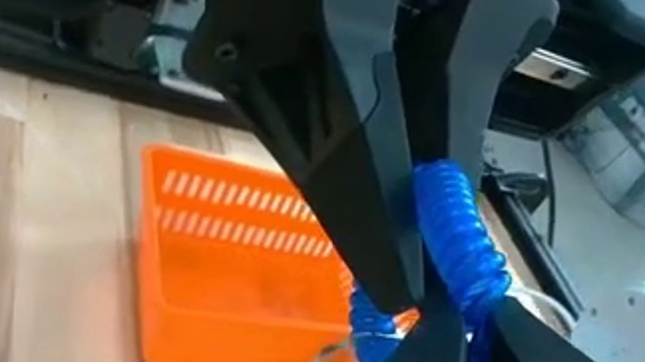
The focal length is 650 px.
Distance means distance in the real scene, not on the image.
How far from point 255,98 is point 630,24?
0.328 ft

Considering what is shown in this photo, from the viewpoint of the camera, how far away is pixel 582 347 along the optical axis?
35.3 cm

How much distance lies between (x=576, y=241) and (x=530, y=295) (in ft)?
7.334

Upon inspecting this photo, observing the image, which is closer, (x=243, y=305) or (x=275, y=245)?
(x=243, y=305)

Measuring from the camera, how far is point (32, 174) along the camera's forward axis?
1.261ft

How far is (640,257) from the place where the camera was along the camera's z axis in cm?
276.2

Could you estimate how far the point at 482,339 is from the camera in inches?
3.60

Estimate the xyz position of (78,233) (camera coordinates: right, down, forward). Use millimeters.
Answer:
(-126, 29, 366)

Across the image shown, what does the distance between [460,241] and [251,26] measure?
69 mm

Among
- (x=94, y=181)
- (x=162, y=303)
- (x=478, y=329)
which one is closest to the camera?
(x=478, y=329)

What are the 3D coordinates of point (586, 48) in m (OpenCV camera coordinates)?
(0.075, -0.038, 0.179)

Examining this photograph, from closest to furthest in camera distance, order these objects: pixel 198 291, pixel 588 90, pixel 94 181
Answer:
pixel 588 90
pixel 198 291
pixel 94 181

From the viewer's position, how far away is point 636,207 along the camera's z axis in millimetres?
3135

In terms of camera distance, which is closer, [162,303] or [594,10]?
[594,10]

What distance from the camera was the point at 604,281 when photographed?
2.419m

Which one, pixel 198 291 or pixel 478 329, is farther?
pixel 198 291

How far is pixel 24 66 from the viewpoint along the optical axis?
0.441 m

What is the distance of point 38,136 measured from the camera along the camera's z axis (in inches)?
16.15

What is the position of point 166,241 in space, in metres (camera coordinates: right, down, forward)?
(-0.087, 0.035, 0.387)

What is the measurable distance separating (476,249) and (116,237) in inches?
11.84

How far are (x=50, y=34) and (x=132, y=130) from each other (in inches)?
3.05

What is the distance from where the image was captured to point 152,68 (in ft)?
1.577

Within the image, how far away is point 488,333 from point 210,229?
1.045 feet
